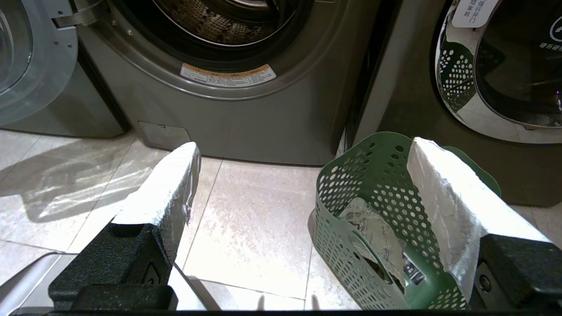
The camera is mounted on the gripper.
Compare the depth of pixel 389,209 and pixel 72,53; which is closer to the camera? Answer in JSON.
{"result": "pixel 72,53"}
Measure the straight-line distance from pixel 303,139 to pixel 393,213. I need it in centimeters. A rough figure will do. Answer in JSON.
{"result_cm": 34}
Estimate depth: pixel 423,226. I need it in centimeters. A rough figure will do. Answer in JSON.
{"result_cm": 74}
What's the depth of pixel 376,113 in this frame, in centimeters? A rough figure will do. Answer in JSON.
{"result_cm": 72}
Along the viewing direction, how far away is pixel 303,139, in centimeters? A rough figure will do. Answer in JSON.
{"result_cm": 86}
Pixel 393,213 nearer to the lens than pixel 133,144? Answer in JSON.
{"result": true}
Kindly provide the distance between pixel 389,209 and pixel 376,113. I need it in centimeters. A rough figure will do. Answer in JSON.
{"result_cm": 28}
